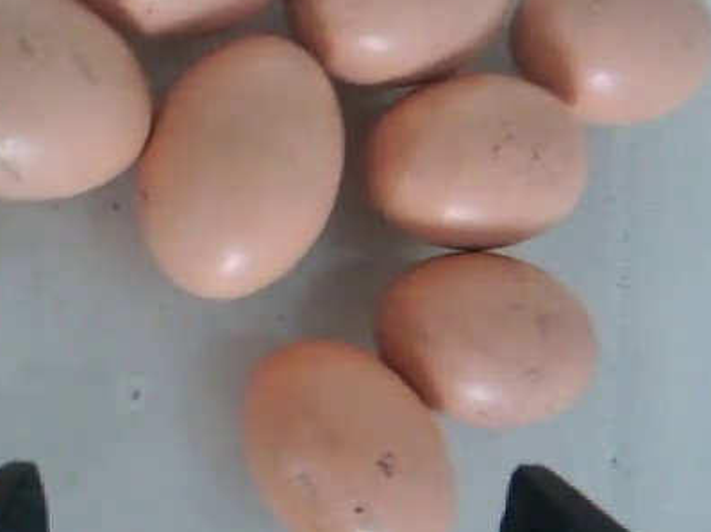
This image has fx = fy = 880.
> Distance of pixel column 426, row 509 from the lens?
192 millimeters
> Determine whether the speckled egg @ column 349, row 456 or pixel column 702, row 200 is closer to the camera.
the speckled egg @ column 349, row 456
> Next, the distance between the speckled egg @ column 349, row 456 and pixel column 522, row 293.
58 millimeters
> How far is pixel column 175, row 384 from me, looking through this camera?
213 millimeters
